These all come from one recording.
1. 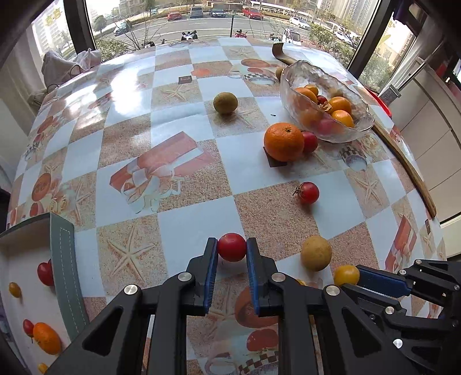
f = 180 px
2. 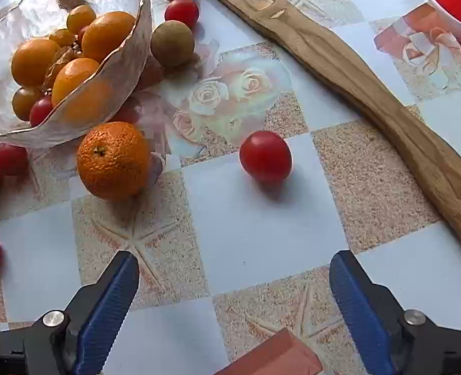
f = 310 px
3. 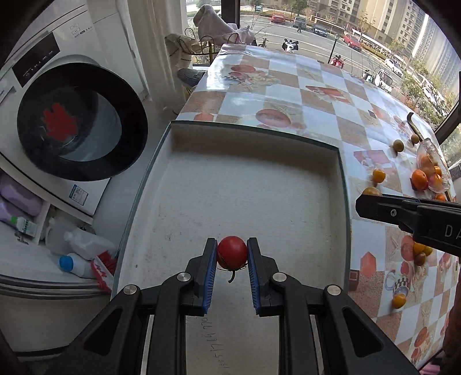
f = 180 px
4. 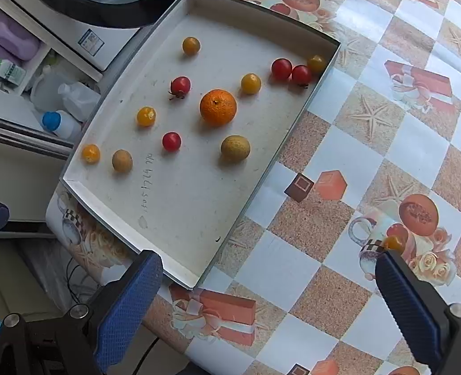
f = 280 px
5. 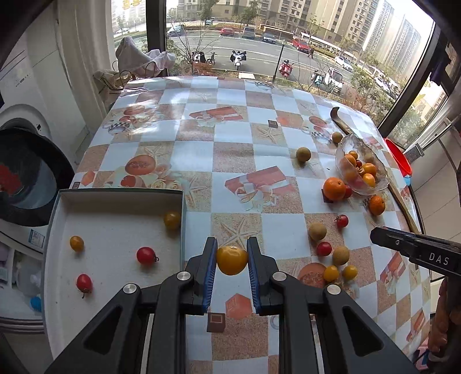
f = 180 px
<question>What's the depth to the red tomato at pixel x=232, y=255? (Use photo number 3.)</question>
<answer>10.7 centimetres</answer>
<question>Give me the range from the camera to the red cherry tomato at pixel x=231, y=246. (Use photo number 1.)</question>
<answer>11.2 centimetres</answer>
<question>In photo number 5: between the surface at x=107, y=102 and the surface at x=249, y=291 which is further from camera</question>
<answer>The surface at x=107, y=102</answer>
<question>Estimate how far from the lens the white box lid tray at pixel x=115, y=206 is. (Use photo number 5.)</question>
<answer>20.9 centimetres</answer>
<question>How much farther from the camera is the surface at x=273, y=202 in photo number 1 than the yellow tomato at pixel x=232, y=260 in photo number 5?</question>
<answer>4.5 centimetres</answer>
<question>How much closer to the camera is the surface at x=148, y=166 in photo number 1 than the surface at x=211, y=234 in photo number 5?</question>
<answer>6.0 centimetres</answer>
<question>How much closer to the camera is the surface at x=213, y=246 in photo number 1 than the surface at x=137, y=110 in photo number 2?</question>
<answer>5.5 centimetres</answer>
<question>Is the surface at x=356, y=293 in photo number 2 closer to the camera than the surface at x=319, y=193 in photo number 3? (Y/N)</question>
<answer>Y</answer>
